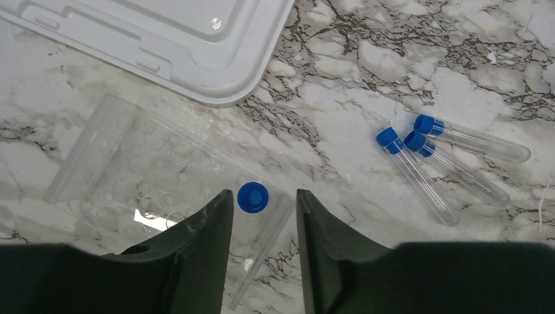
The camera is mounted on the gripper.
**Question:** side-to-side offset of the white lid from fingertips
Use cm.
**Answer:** left by 4.9

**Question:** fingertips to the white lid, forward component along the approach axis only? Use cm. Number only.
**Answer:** 10.0

